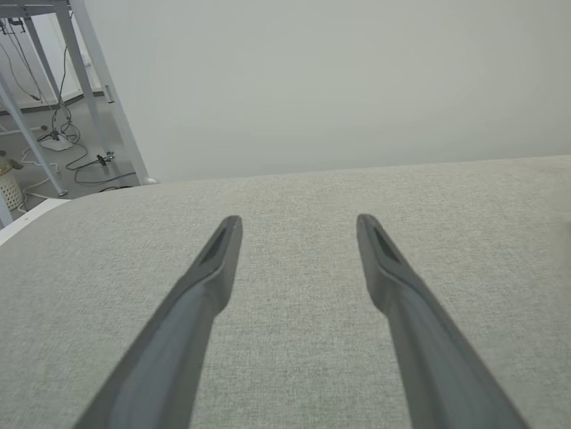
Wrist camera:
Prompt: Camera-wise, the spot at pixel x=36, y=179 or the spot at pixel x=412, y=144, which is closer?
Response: spot at pixel x=412, y=144

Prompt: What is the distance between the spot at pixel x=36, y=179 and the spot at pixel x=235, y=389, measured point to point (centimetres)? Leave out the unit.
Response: 166.2

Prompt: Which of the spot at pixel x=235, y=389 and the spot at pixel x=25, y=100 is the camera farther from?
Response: spot at pixel x=25, y=100

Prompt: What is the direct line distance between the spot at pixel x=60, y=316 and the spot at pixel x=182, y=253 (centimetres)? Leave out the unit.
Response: 10.6

